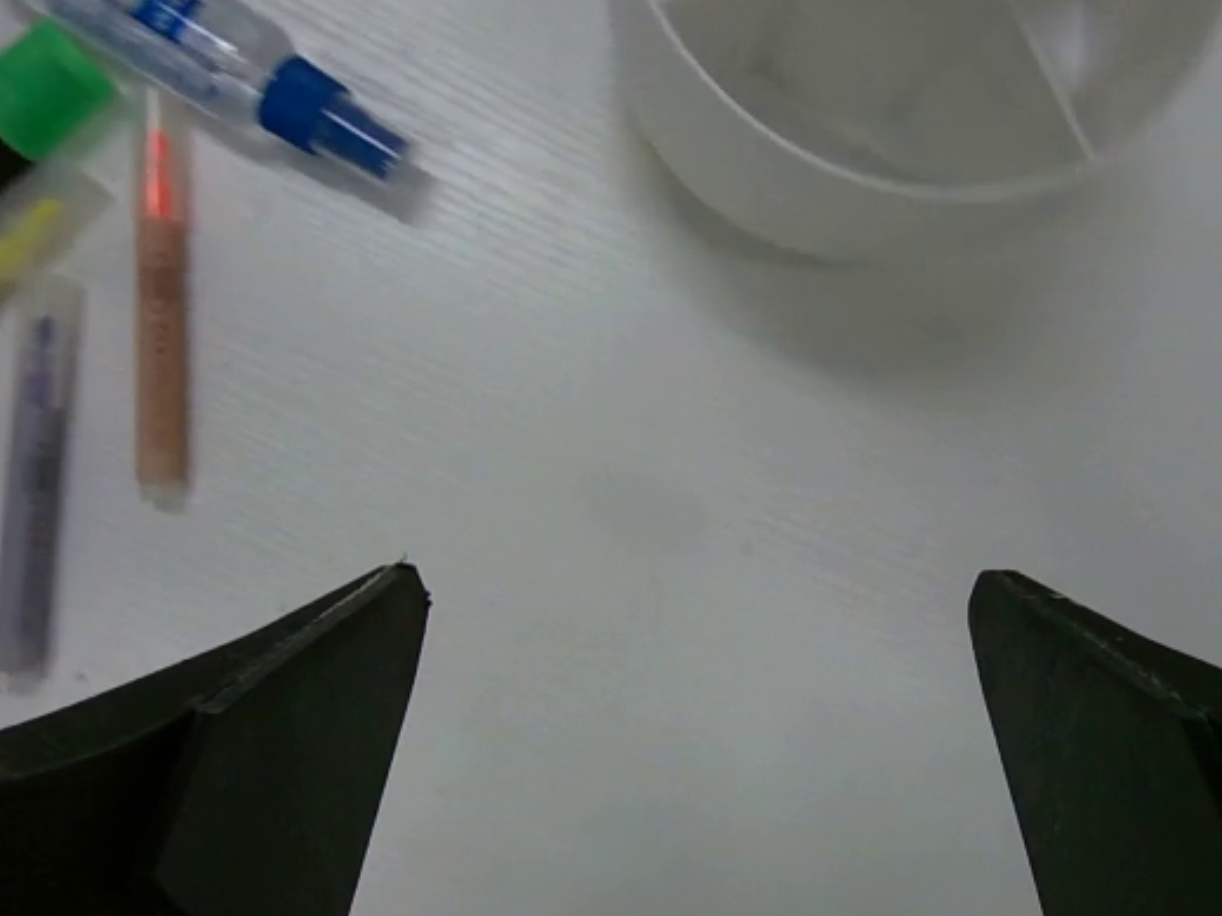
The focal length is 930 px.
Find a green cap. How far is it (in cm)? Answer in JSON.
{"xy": [43, 85], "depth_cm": 25.4}
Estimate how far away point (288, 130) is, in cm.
25.7
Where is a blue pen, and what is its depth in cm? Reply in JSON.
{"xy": [52, 309], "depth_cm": 26.6}
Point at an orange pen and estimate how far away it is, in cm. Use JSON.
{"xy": [163, 450], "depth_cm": 26.6}
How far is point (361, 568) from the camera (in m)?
0.28
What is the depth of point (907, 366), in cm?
29.6
